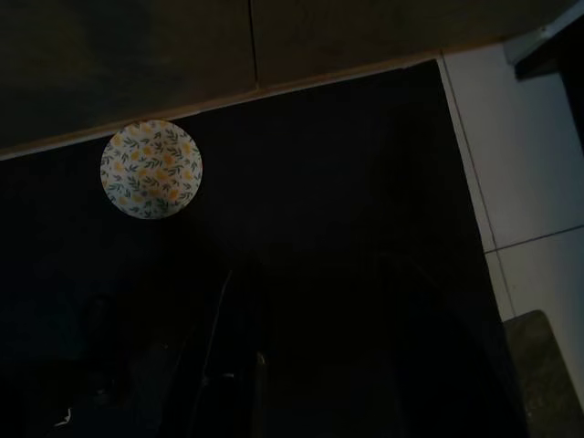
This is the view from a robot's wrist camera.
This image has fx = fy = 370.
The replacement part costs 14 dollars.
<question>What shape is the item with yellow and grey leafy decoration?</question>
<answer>Round, like a circle</answer>
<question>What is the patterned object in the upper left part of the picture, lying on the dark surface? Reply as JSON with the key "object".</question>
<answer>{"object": "floral coaster or plate"}</answer>
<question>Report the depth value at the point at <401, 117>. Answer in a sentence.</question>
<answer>Measured from the camera, the point at <401, 117> is 0.73 m away.</answer>
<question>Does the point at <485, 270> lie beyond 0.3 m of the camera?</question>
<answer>yes</answer>
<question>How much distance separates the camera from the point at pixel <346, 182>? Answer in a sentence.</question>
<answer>The point at pixel <346, 182> sits 0.71 m from the camera.</answer>
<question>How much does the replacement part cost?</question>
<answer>The replacement part costs 14 dollars.</answer>
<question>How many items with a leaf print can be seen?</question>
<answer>There is one item with a leaf print.</answer>
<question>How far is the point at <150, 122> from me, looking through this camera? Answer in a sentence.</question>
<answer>The depth of the point at <150, 122> is 0.70 m.</answer>
